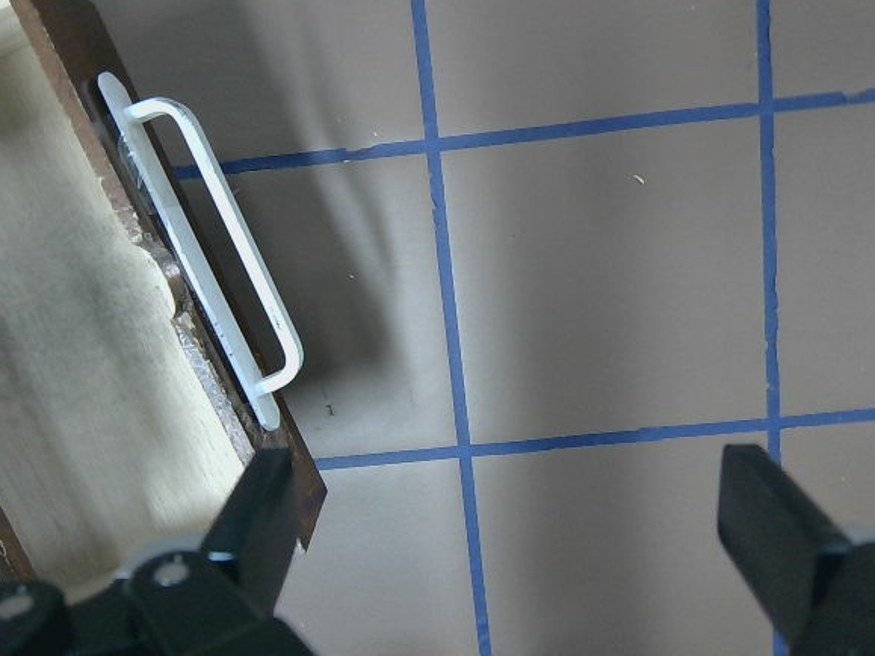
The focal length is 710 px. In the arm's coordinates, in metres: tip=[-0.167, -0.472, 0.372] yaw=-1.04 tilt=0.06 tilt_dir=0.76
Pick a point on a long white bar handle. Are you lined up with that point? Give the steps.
Long white bar handle: pixel (132, 115)
Where the gripper would land: (488, 266)
Gap right in the picture ≈ -0.181 m
Gap up in the picture ≈ 0.099 m
Picture right, in the arm's axes = (cos(yaw), sin(yaw)) = (cos(-1.04), sin(-1.04)) = (0.506, -0.862)
Picture up, in the arm's axes = (-sin(yaw), cos(yaw)) = (0.862, 0.506)
Move = gap right × picture right + gap up × picture up = -0.181 × (0.506, -0.862) + 0.099 × (0.862, 0.506) = (-0.006, 0.206) m
Goal = tip + move = (-0.167, -0.472) + (-0.006, 0.206) = (-0.173, -0.266) m
Distance to move = √((-0.006)² + 0.206²) = 0.206 m
Lined up (within 0.02 m)? 0.206 ≥ 0.02, so no
